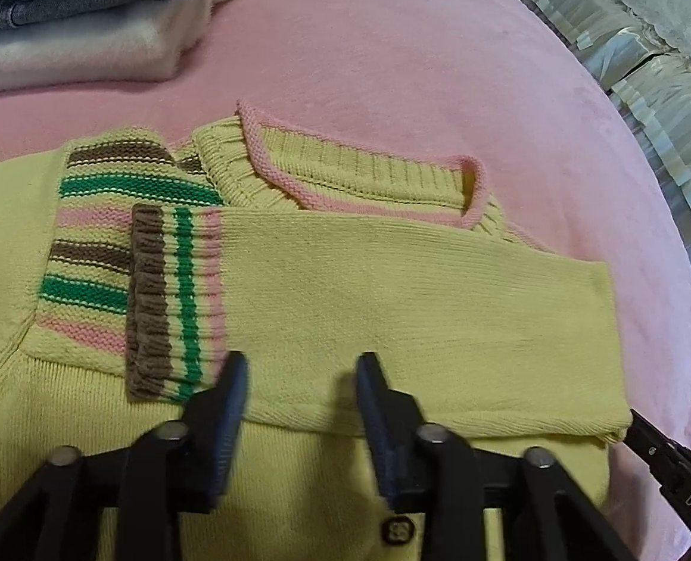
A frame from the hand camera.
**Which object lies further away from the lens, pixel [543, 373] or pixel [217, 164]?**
Pixel [543, 373] sits farther back.

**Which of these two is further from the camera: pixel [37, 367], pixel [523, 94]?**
The farther one is pixel [523, 94].

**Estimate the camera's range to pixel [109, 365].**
Maybe 9.5 centimeters.

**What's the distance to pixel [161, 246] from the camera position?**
Its depth is about 11.3 centimeters.

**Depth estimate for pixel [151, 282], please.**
Pixel [151, 282] sits about 10.7 centimeters away.

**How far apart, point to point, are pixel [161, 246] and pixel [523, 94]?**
Best guess: 40.7 centimeters.

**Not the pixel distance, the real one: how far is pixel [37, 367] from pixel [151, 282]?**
Around 5.0 centimeters.

